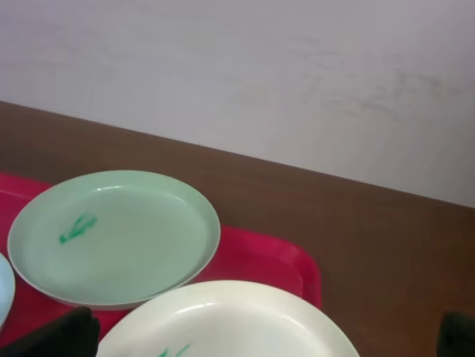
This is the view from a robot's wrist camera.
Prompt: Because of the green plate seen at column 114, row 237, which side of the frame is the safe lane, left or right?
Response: Right

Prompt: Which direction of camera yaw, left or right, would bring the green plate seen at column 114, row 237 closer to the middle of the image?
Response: Left

